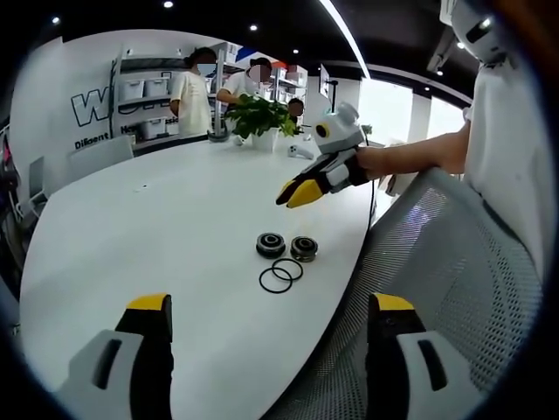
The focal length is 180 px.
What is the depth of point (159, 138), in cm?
178.4
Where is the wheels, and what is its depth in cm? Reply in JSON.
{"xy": [272, 244], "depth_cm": 26.9}
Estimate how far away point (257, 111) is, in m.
0.798
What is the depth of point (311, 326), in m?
0.176
